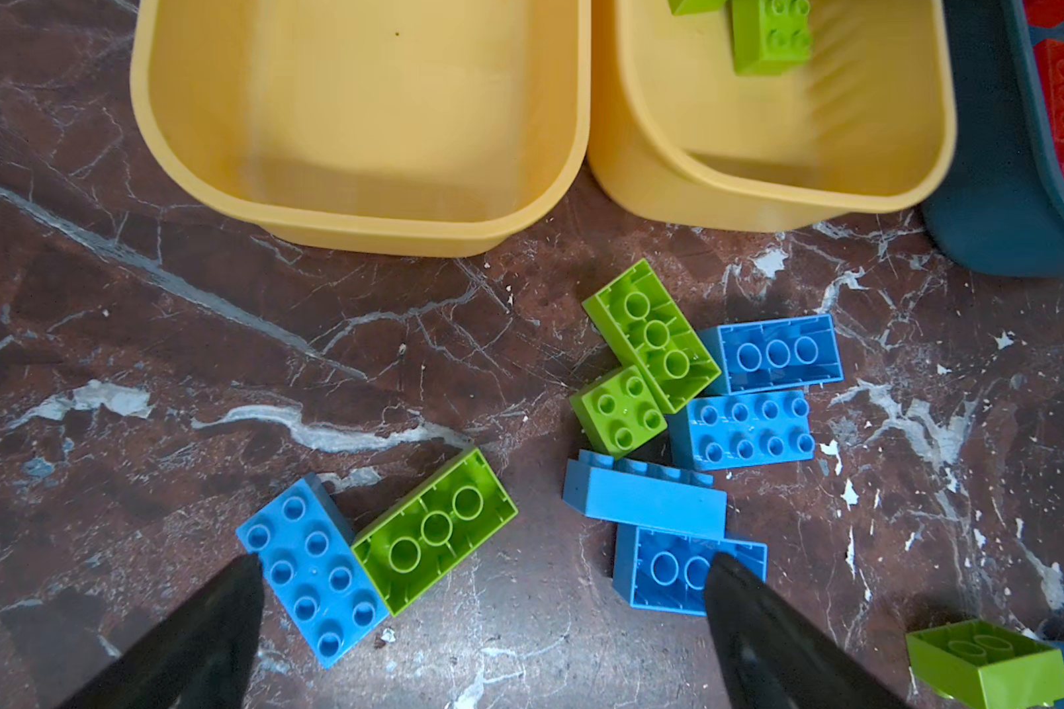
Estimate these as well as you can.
<question>If you stood facing the lens, would the blue brick at 297,532 be on your right compared to the lime green brick at 769,0?</question>
<answer>yes</answer>
<question>Which way does the lime green brick at 769,0 travel if it's shoved inward, toward the photo's middle, right or left?</question>
<answer>left</answer>
